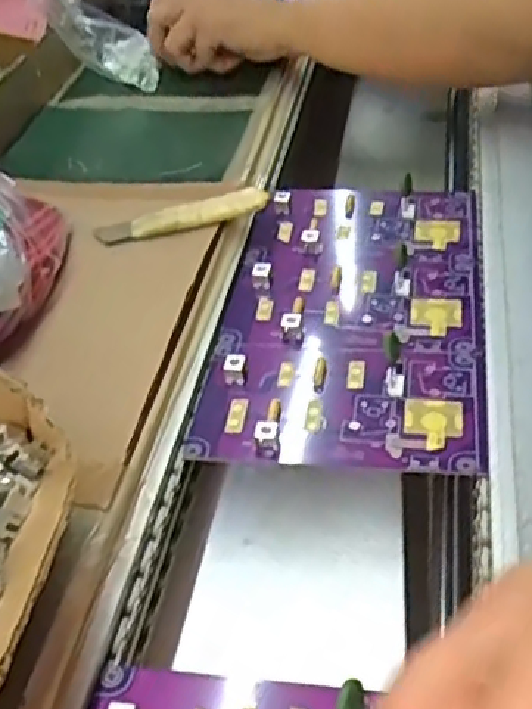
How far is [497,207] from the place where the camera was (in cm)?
52.7

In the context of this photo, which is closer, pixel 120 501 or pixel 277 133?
pixel 120 501

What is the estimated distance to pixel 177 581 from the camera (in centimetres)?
39.6

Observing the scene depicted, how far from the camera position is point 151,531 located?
37.0 cm

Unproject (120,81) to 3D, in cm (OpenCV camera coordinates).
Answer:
(-12.3, -23.1, 72.0)

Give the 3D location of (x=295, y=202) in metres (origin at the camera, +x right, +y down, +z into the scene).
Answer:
(0.021, -0.105, 0.579)

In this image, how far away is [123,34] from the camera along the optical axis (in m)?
0.761

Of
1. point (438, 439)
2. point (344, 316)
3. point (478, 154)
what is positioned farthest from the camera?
point (478, 154)

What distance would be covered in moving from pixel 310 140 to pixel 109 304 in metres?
0.479

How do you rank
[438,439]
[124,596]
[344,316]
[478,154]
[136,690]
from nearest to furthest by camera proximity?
1. [136,690]
2. [124,596]
3. [438,439]
4. [344,316]
5. [478,154]

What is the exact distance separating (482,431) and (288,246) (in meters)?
0.197

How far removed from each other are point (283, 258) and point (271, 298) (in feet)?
0.142

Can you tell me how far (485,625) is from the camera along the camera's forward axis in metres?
0.202

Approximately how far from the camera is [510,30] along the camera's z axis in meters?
0.579

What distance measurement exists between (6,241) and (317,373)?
17.5 centimetres

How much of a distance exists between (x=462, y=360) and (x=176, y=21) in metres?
0.435

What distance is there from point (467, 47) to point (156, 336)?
337 millimetres

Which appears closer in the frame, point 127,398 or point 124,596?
point 124,596

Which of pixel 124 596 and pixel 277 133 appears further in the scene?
pixel 277 133

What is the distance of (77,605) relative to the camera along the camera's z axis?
0.330 meters

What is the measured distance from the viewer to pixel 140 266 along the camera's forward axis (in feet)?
1.654

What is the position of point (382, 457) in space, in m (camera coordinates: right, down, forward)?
(0.055, 0.049, 0.389)

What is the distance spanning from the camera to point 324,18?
64.1 cm
